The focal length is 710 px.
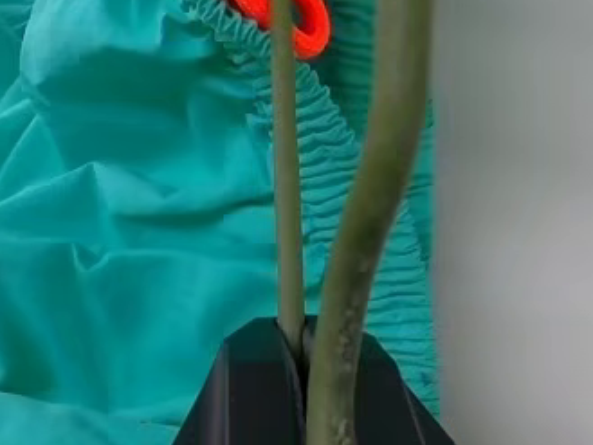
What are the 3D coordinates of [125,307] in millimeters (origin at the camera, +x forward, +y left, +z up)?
(158, 39, -19)

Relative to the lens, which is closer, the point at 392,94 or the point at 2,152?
the point at 392,94

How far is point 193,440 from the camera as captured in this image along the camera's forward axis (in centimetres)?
6.6

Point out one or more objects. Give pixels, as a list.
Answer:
- wire [368,164]

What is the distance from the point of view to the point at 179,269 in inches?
6.12

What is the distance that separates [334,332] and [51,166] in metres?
0.138

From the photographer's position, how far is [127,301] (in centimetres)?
15.8

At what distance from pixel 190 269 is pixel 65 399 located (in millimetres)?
42

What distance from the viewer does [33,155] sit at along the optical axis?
18.8 cm

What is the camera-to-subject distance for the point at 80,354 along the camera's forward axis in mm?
158

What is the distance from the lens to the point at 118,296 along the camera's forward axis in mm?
158

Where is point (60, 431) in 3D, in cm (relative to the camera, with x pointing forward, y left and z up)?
(13.8, 4.8, -4.2)

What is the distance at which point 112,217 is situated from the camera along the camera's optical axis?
0.549 ft

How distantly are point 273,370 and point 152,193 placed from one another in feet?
0.319

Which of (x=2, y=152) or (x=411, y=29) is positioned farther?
(x=2, y=152)

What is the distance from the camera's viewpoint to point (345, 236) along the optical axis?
0.064 m
